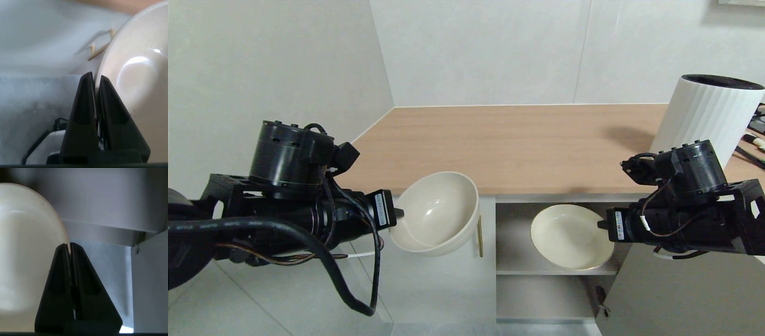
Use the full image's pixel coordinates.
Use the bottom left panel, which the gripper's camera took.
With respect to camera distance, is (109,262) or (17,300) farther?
(109,262)

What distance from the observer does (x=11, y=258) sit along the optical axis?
17.8 cm

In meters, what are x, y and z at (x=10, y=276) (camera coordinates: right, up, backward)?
(-0.090, -0.030, -0.178)

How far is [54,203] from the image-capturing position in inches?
19.43

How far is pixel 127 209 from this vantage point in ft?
1.554

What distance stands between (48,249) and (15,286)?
6.3cm

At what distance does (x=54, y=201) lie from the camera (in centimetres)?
49.4

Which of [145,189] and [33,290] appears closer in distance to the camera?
[33,290]

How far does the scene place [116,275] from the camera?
87.7 centimetres

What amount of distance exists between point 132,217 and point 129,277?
48.0 centimetres

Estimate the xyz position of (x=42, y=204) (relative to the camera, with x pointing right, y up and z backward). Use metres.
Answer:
(-0.042, 0.048, -0.149)

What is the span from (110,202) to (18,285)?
0.389m

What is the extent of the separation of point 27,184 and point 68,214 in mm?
177

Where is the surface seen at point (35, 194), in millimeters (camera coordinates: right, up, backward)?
(-47, 56, -143)

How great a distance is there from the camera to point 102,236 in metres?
0.774

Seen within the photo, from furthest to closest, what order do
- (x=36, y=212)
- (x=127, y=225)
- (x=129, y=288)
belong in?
(x=129, y=288) → (x=127, y=225) → (x=36, y=212)

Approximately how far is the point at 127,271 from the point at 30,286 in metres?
0.763

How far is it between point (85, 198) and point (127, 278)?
54.7cm

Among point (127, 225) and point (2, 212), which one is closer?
point (2, 212)

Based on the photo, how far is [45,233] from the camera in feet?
0.555

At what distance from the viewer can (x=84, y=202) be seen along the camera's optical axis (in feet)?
1.581

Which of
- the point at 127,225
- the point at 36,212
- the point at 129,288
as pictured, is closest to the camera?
the point at 36,212

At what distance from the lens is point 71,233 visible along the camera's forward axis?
777 millimetres
